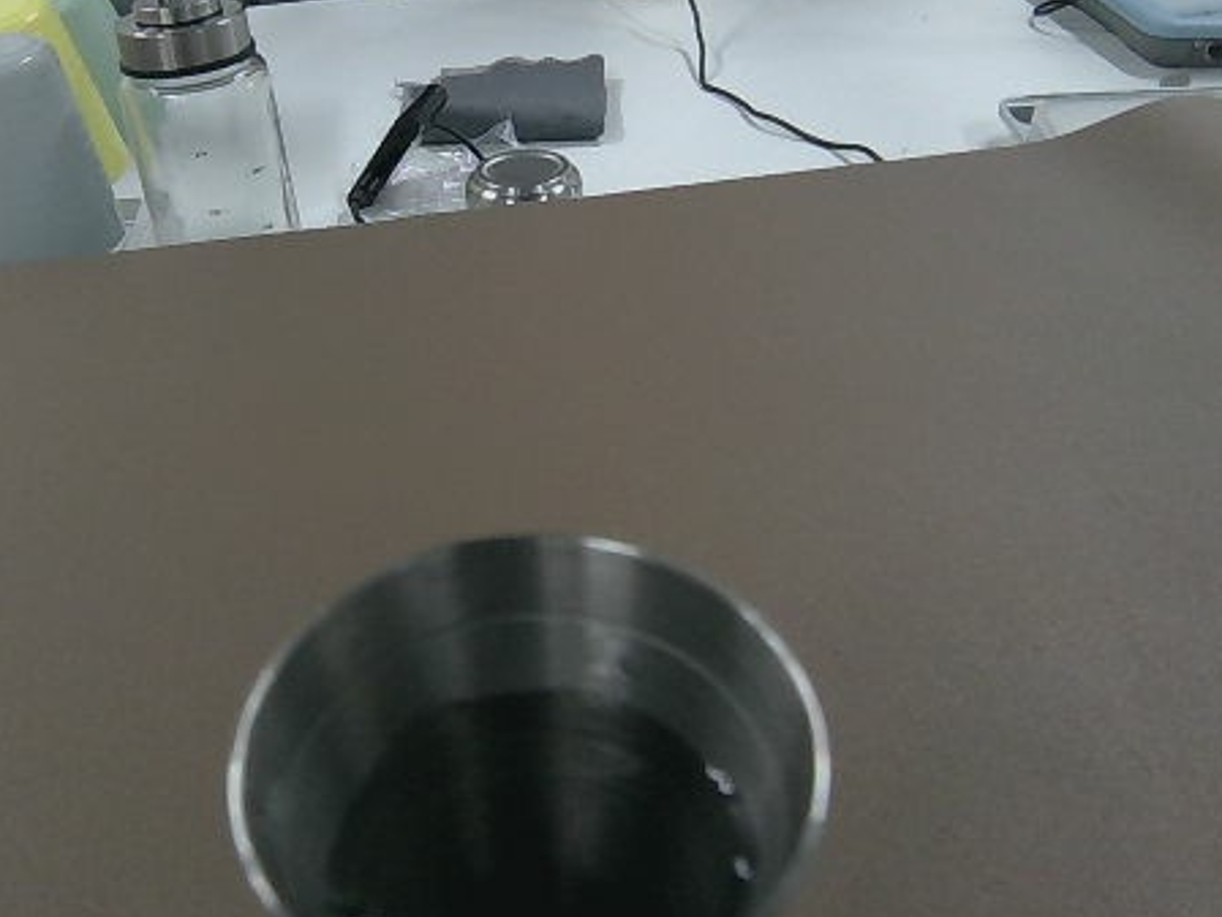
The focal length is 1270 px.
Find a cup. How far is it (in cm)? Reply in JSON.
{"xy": [534, 765], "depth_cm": 12.6}
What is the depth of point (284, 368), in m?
0.38
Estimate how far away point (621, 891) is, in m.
0.12
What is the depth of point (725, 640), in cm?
11.3
